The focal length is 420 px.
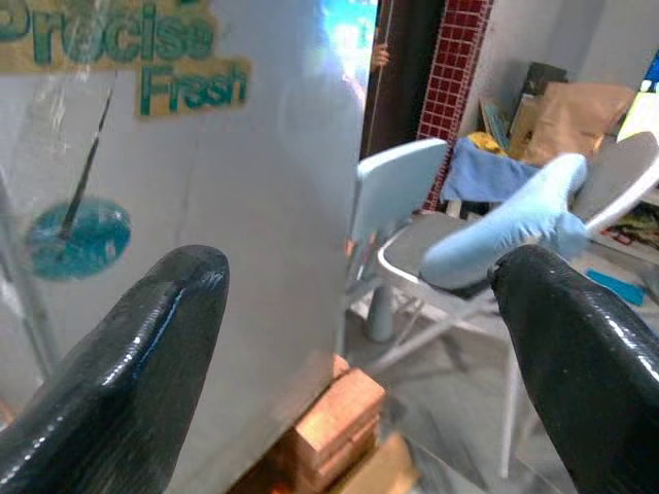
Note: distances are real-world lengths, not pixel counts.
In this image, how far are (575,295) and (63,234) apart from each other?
331 millimetres

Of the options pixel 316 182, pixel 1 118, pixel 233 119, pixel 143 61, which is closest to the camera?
pixel 1 118

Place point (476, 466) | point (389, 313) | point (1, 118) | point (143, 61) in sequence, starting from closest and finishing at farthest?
point (1, 118) < point (143, 61) < point (476, 466) < point (389, 313)

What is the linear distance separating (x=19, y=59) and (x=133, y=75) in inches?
2.75

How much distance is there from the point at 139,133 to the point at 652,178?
2.295 feet

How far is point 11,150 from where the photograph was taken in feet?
0.853

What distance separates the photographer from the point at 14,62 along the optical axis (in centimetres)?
24.5

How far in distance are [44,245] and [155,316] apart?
0.289m

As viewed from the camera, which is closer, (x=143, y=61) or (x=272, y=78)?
(x=143, y=61)

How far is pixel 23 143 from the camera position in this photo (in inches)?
10.37

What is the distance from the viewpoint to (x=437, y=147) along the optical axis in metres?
0.953

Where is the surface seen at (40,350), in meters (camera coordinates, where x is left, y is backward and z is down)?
(0.227, -0.326, 0.084)

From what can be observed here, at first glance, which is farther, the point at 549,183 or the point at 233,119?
the point at 549,183

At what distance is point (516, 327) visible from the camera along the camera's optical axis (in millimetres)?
93

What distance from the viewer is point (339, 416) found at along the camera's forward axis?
80.0 centimetres

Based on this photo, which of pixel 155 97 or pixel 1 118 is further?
pixel 155 97

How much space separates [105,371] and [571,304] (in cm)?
7.6

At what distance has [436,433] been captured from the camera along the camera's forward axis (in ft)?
3.182

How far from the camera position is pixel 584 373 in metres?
0.069

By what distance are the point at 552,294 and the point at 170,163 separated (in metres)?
0.335

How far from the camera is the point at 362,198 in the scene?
0.798 meters

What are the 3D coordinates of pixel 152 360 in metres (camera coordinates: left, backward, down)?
(0.027, -0.063, 0.018)

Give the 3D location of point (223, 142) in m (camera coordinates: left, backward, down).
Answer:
(0.099, -0.392, -0.095)
